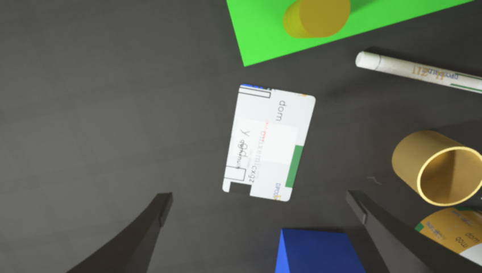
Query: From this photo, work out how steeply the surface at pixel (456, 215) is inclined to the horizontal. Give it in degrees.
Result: 86
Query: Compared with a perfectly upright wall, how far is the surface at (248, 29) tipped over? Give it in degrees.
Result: 90
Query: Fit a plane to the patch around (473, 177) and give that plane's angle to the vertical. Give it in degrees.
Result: 0
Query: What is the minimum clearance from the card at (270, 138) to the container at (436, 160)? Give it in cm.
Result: 6.7
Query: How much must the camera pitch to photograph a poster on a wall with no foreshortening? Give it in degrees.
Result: 71
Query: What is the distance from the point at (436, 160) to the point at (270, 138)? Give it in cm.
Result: 12.4
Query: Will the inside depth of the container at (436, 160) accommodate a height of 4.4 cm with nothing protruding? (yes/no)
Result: no
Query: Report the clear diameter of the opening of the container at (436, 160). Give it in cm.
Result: 3.9
